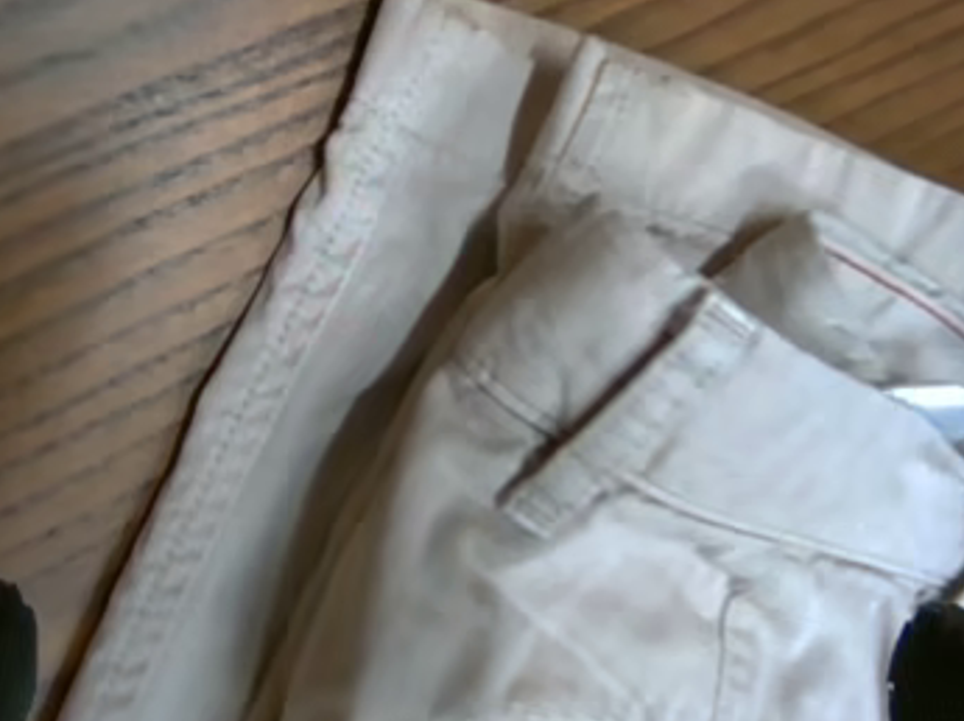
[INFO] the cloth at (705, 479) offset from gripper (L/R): right 5 cm
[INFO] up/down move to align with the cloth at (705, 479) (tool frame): down 4 cm
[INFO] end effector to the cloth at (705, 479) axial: 8 cm
